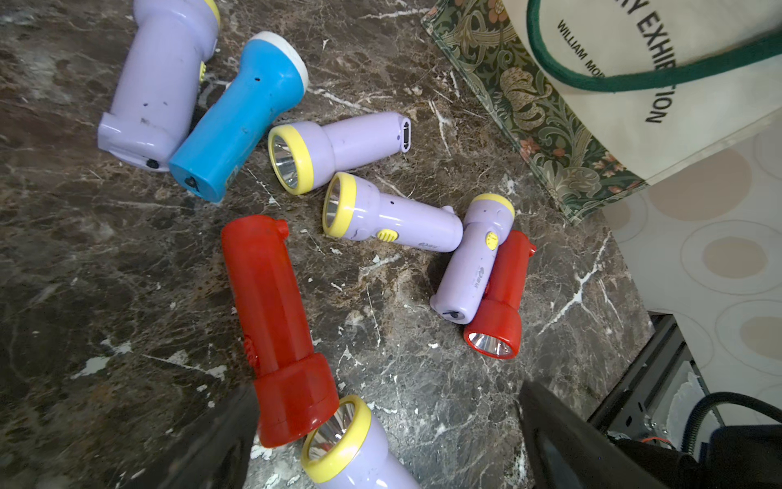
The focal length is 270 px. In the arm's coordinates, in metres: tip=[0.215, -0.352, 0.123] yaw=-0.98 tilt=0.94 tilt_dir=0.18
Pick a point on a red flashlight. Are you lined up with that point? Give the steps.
Red flashlight: at (274, 313)
Spot straight below the gripper: (326, 382)
Offset right in the image ≈ -0.031 m
Offset up in the image ≈ 0.034 m
Image right, in the arm's axes = (cos(yaw), sin(yaw)) = (cos(-0.98), sin(-0.98)) = (0.557, -0.830)
Image up, in the arm's axes = (-sin(yaw), cos(yaw)) = (0.830, 0.557)
Move = offset right · image right + offset up · image up = -0.031 · (0.557, -0.830) + 0.034 · (0.830, 0.557) = (0.011, 0.045) m
Goal = tip + move = (0.215, -0.352) + (0.011, 0.045) = (0.226, -0.307) m
Distance to move = √(0.011² + 0.045²) = 0.046 m
Lined up (within 0.02 m)? 0.046 ≥ 0.02, so no
